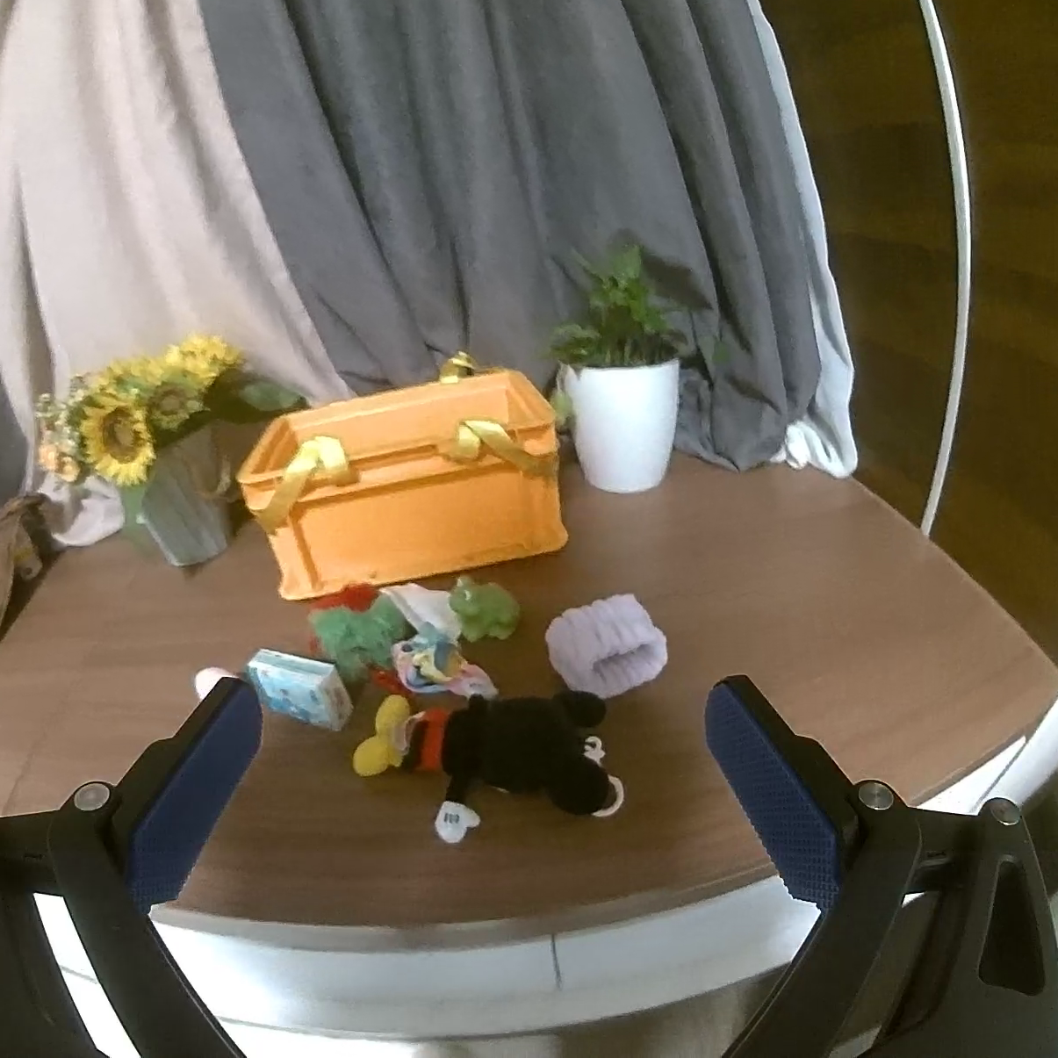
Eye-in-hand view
Starting from the middle of the photo, should the arm slide left or right to touch the small blue printed box near <299, 690>?
left
If the gripper traveled in a straight line from the camera to each object, which trip would be longer, the black mouse plush or the green frog?
the green frog
